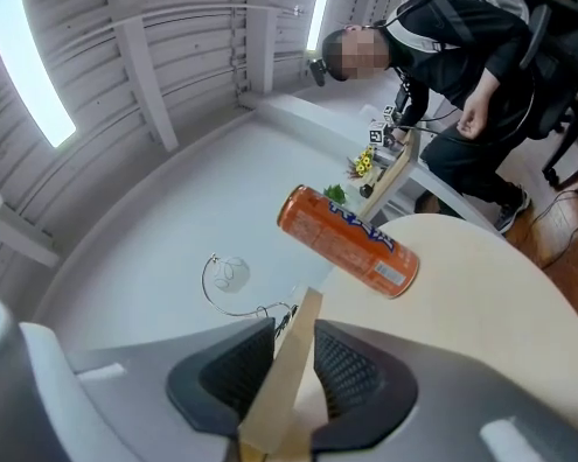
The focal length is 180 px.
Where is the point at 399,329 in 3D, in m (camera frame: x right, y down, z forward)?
(0.098, 0.086, 0.127)

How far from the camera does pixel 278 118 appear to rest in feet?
7.816

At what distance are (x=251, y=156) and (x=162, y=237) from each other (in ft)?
4.373

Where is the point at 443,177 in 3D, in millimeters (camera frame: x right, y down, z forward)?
(631, -223, 573)

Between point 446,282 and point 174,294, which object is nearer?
point 446,282

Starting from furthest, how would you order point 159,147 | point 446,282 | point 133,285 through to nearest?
point 159,147
point 133,285
point 446,282

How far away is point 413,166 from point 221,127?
93.74 inches

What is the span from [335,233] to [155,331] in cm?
153.8

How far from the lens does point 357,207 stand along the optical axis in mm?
1228

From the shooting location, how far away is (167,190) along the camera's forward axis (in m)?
1.633

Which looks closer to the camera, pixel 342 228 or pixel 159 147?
pixel 342 228

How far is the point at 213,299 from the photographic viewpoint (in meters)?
1.208

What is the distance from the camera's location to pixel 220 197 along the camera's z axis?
1.663m

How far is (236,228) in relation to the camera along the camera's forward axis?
59.88 inches

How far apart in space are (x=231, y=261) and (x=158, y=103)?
186.6cm

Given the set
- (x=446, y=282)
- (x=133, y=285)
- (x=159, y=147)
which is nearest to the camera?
(x=446, y=282)

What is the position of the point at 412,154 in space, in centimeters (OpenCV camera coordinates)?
(47.6, -29.8, 56.9)

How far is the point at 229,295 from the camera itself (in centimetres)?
123.9

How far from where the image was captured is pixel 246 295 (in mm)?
1258

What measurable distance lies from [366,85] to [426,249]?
5.372 metres

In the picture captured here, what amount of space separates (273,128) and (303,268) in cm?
211.7

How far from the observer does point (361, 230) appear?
0.502 feet
